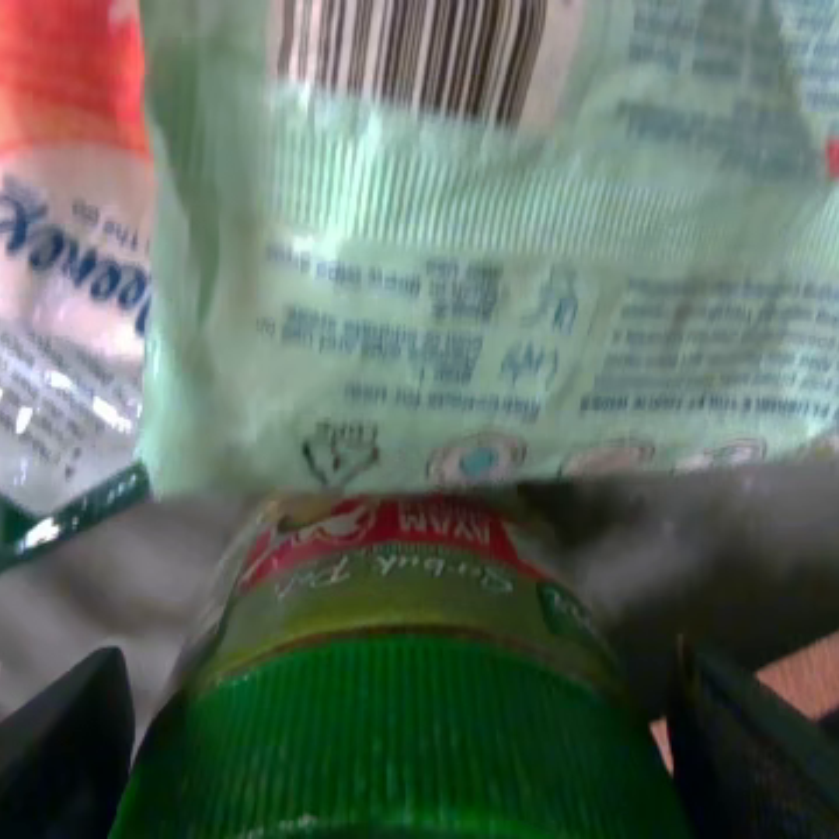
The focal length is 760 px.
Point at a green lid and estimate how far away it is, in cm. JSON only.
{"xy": [397, 735], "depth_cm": 6.5}
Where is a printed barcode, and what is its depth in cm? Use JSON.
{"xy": [439, 57], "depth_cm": 6.7}
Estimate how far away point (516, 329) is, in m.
0.081
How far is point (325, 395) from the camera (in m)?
0.083
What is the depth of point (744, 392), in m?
0.094
